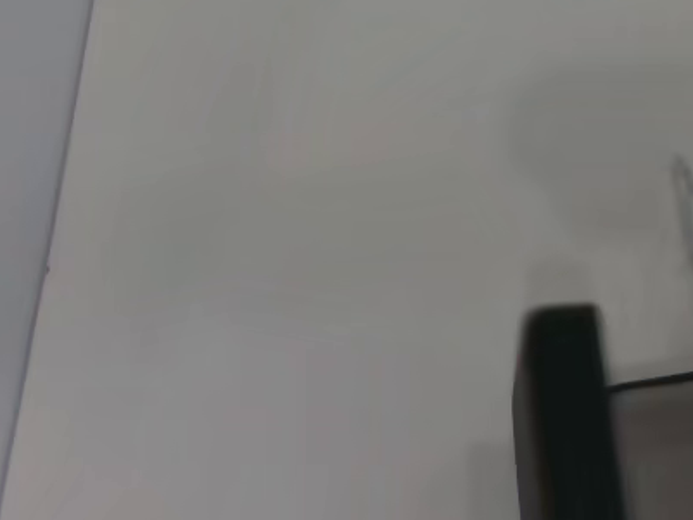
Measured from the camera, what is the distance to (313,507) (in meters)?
0.329

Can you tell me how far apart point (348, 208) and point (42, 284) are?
138 millimetres

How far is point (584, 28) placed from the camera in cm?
33.6

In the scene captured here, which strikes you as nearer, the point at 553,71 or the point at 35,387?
the point at 553,71

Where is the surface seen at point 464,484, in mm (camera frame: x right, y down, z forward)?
(34, 64, 305)

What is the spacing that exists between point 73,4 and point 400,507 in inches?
10.34

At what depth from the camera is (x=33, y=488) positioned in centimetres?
38.8

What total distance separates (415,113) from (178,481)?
0.487 ft

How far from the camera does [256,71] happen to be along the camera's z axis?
0.404 m

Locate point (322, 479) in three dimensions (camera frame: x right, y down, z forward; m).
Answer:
(-0.008, 0.068, 0.330)

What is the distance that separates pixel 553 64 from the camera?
1.106 feet

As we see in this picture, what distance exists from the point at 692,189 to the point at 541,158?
48 millimetres

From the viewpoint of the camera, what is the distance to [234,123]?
401 mm

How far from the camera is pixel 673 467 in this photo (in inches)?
10.75

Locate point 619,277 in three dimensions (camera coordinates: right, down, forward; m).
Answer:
(0.078, 0.005, 0.301)

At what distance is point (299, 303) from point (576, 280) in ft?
0.317

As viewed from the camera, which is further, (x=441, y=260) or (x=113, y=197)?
(x=113, y=197)

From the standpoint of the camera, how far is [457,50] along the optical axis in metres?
0.359

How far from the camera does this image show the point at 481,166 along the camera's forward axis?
13.30 inches

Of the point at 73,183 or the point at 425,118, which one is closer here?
the point at 425,118

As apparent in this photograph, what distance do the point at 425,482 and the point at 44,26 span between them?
0.249m
